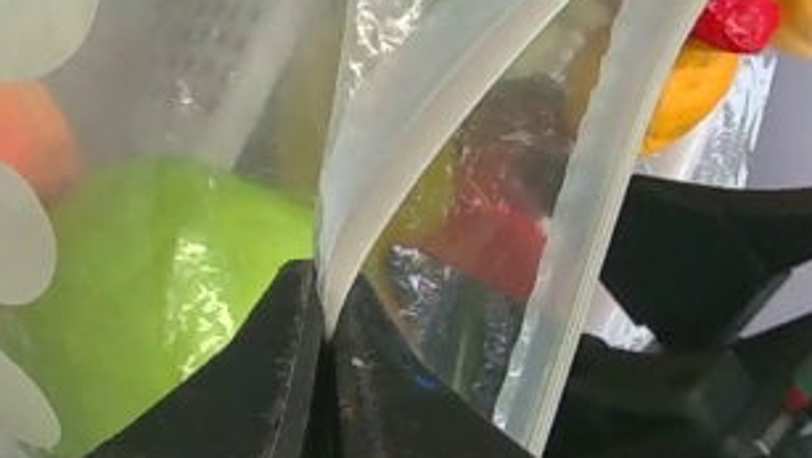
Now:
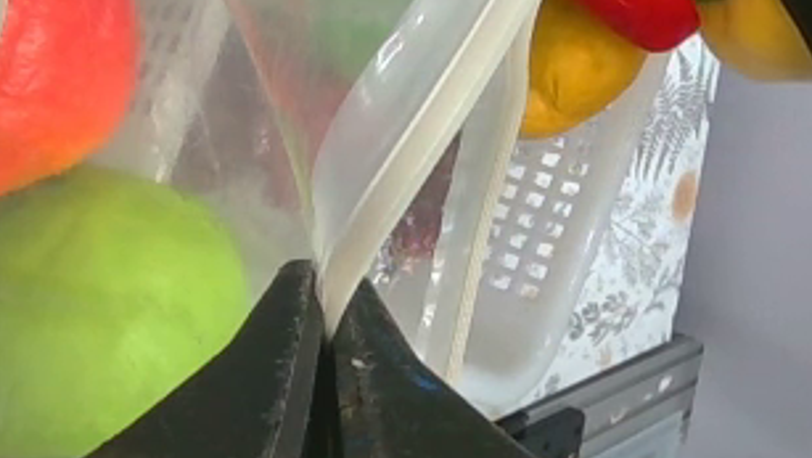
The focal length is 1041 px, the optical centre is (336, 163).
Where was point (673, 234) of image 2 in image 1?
hidden
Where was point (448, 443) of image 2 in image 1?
on the gripper
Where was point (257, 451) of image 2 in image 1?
on the gripper
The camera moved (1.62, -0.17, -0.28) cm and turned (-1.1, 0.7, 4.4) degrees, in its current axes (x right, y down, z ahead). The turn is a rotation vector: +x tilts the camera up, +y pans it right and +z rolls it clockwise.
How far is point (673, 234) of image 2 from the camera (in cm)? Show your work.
Same point in image 1: hidden, so can't triangulate
Depth ≈ 79.9 cm
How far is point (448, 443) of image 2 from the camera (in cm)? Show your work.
Same point in image 1: it moves with the camera, so can't triangulate
Depth ≈ 8.2 cm
